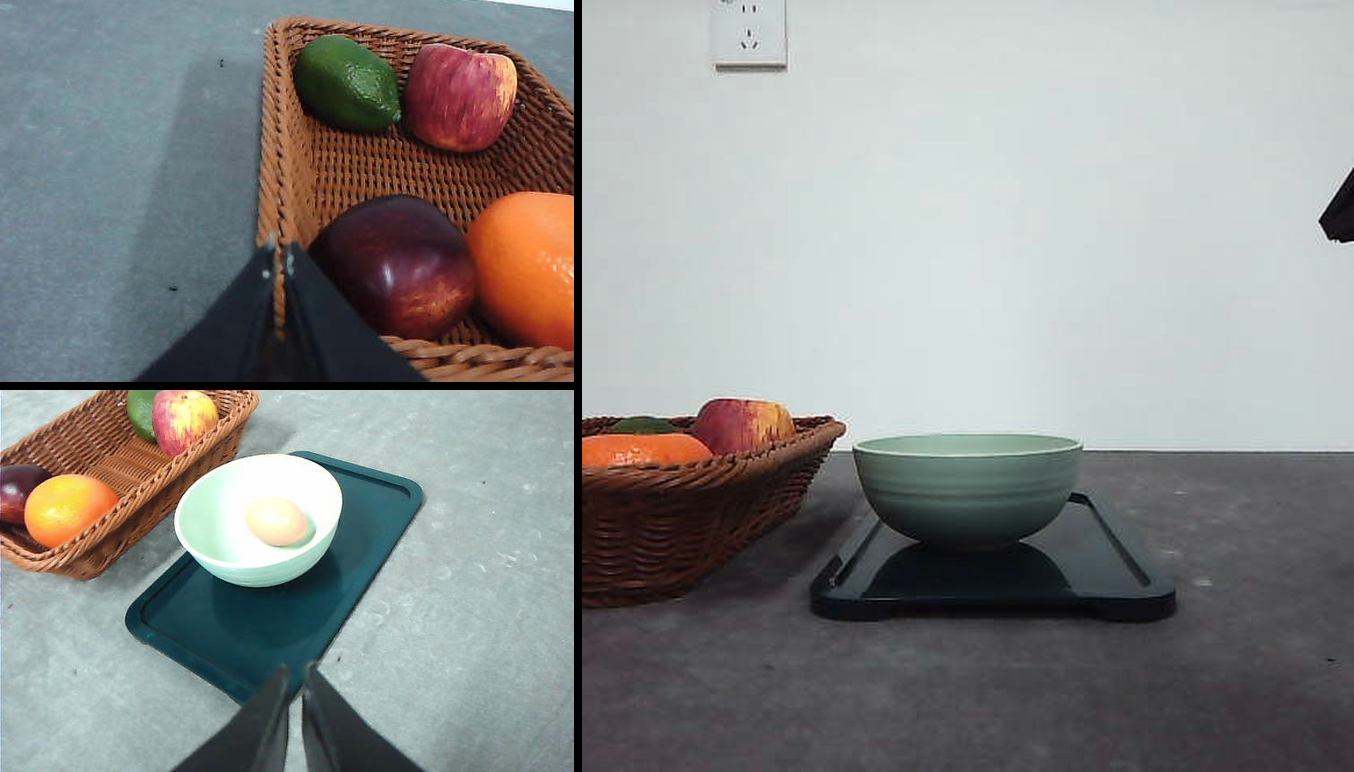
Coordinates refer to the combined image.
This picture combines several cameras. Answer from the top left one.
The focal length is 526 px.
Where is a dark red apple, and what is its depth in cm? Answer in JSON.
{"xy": [396, 266], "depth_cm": 19.7}
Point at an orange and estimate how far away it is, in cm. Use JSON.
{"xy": [556, 270], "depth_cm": 20.8}
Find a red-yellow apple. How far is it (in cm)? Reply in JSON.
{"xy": [459, 97], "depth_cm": 33.3}
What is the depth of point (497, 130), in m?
0.345
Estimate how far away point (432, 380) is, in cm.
16.2
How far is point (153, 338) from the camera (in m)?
0.232
